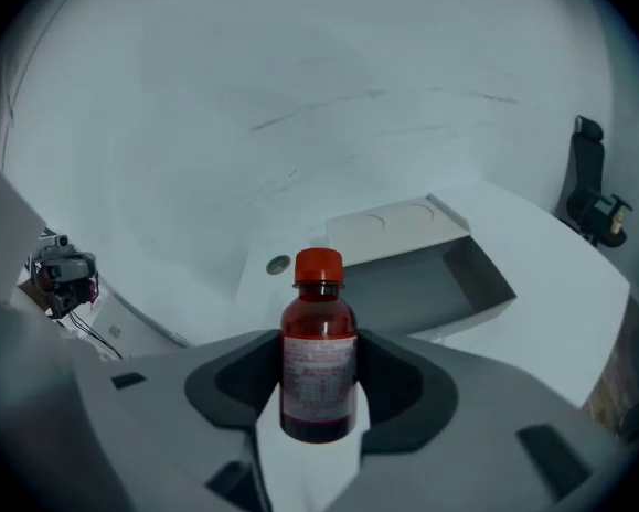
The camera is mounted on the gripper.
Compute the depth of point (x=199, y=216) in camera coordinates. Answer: Its depth is about 16.1 inches.
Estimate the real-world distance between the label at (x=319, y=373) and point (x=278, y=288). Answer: About 11.6 inches.
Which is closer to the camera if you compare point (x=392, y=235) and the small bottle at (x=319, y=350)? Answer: Looks like the small bottle at (x=319, y=350).
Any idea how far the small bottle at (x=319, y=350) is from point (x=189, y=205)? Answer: 20.2 inches or so.
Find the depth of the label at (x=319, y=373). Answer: The label at (x=319, y=373) sits about 2.8 inches away.
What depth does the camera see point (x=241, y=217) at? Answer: 17.1 inches, roughly.
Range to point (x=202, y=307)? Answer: Close to 25.3 inches.
